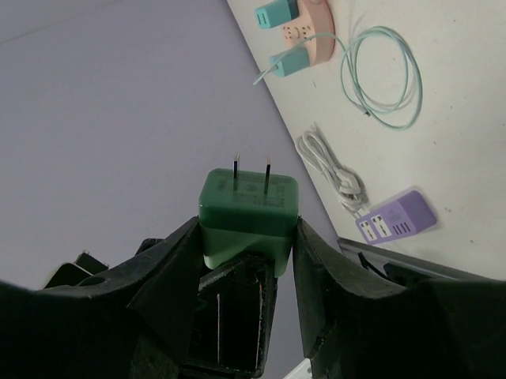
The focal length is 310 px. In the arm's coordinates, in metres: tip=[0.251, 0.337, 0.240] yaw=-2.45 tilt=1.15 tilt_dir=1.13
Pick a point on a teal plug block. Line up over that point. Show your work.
Teal plug block: at (277, 13)
Spot straight below the gripper: right of the image
Gap right in the image: about -0.260 m
Gap up in the image: about -0.162 m
Image right, in the arm's axes = (cos(yaw), sin(yaw)) = (cos(-2.45), sin(-2.45)) = (-0.770, -0.638)
Image up, in the arm's axes = (-sin(yaw), cos(yaw)) = (0.638, -0.770)
Move = gap right * image right + gap up * image up = -0.260 * (-0.770, -0.638) + (-0.162) * (0.638, -0.770) = (0.097, 0.291) m
Target = tip + move = (0.251, 0.337) + (0.097, 0.291) = (0.348, 0.628) m
Length of the move = sqrt(0.097^2 + 0.291^2) = 0.307 m
Lined up before the move (within 0.02 m)? 0.307 >= 0.02, so no
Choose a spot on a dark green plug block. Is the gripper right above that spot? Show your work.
Dark green plug block: at (243, 217)
Spot straight below the gripper: right of the image
Gap right in the image: about 0.000 m
Gap up in the image: about 0.026 m
Image right, in the arm's axes = (cos(yaw), sin(yaw)) = (cos(-2.45), sin(-2.45)) = (-0.770, -0.638)
Image up, in the arm's axes = (-sin(yaw), cos(yaw)) = (0.638, -0.770)
Move = gap right * image right + gap up * image up = 0.000 * (-0.770, -0.638) + 0.026 * (0.638, -0.770) = (0.017, -0.020) m
Target = tip + move = (0.251, 0.337) + (0.017, -0.020) = (0.268, 0.317) m
Length of the move = sqrt(0.017^2 + (-0.020)^2) = 0.026 m
Lined up (within 0.02 m)? 0.026 >= 0.02, so no
